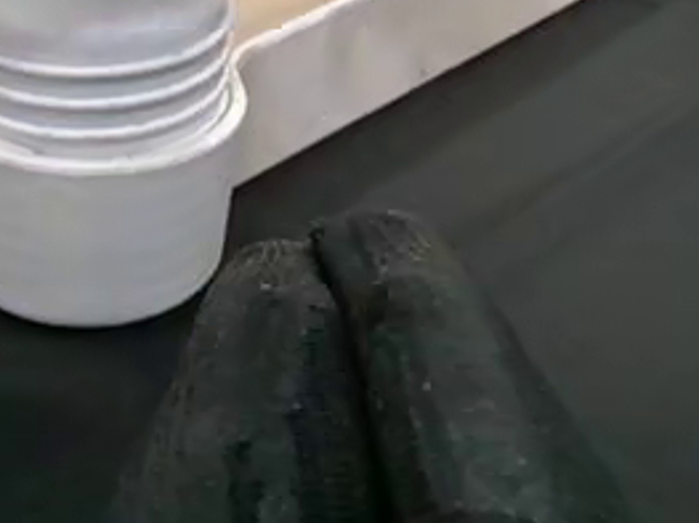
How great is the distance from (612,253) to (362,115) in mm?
69

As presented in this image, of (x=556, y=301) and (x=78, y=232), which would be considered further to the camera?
(x=556, y=301)

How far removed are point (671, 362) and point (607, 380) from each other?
1.7 cm

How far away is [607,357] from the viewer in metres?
0.224

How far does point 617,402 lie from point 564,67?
14.8 centimetres

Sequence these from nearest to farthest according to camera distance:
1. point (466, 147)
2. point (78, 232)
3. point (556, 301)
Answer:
point (78, 232) < point (556, 301) < point (466, 147)

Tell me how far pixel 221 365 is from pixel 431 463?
0.64 inches

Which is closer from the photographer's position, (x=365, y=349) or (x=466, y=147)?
(x=365, y=349)

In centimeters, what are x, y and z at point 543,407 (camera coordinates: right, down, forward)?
(1.2, 0.9, 7.0)

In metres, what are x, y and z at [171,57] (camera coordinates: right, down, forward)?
(-0.029, -0.034, 0.174)

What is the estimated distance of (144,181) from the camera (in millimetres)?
180

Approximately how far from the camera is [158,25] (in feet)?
0.560

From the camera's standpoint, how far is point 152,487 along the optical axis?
6.7 centimetres

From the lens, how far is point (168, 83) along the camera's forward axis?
0.576ft

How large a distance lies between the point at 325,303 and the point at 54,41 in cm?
10.5

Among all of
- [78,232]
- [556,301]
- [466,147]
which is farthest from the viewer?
[466,147]

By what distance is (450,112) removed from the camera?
297 millimetres

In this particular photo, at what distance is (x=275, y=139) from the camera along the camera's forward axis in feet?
0.801

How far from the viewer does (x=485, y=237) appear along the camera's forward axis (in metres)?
0.252

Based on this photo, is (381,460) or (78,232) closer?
(381,460)

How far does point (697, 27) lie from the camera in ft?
1.235

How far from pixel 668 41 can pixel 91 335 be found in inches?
9.49

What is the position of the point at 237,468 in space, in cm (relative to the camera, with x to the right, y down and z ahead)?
(-0.7, 1.2, 6.6)
